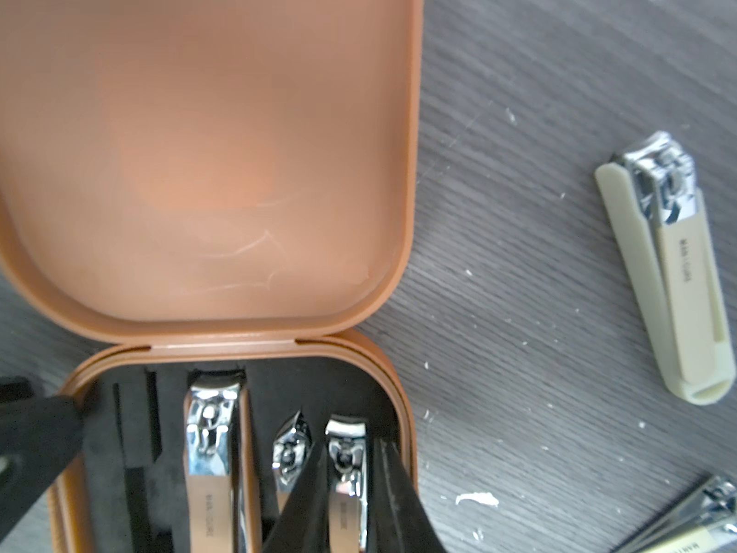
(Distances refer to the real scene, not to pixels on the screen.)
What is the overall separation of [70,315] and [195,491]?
0.057 m

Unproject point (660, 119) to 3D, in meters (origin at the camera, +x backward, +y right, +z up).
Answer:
(-0.103, 0.096, 0.048)

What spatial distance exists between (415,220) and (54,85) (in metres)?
0.102

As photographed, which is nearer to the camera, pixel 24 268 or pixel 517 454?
pixel 24 268

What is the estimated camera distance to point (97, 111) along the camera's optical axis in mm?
79

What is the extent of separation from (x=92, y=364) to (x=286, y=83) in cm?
8.9

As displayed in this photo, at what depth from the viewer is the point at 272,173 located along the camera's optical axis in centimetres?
8.6

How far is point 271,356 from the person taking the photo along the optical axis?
0.085m

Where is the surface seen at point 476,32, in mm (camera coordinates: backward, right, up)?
(-98, 34, 71)

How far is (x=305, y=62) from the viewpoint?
84 millimetres

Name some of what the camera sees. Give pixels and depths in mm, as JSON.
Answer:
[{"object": "outermost clipper", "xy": [346, 489], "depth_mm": 88}]

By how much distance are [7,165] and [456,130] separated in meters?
0.124

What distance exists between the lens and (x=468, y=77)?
0.099 m

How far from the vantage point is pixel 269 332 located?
8.5 cm

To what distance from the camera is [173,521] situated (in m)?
0.097

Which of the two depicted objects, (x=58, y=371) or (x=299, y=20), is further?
(x=58, y=371)

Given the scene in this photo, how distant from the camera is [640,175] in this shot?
0.303 ft
